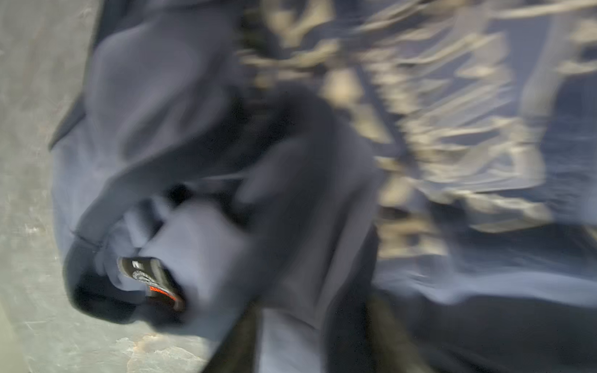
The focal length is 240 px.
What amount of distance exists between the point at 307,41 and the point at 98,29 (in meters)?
0.136

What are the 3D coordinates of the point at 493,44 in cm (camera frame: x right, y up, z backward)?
(7.3, 5.0, -8.6)

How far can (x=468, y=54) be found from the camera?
8.9 centimetres

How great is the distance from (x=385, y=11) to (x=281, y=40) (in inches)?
1.84

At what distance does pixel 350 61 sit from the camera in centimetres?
10.5

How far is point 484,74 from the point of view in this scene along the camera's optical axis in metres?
0.088

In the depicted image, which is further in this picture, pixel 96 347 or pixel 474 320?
pixel 96 347

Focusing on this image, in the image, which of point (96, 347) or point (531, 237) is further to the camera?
point (96, 347)

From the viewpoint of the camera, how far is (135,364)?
0.235 meters

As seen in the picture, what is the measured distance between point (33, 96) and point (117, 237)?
131mm

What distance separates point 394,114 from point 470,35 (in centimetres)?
3.7

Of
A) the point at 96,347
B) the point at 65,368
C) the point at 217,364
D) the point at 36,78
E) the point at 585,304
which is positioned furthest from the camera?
the point at 65,368

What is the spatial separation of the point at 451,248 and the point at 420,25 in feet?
0.287

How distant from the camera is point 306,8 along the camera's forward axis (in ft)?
0.351

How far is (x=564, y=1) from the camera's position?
0.249 feet

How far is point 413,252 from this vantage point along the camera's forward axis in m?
0.107

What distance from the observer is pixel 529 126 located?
0.087 meters

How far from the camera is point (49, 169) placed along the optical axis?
0.211m

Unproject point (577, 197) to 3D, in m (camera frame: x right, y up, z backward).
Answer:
(0.106, -0.004, -0.086)

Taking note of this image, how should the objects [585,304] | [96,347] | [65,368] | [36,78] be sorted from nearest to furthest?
[585,304] < [36,78] < [96,347] < [65,368]

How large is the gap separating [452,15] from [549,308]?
118mm

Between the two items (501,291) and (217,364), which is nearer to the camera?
(217,364)

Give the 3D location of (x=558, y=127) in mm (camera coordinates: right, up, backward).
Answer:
(97, 21, -84)
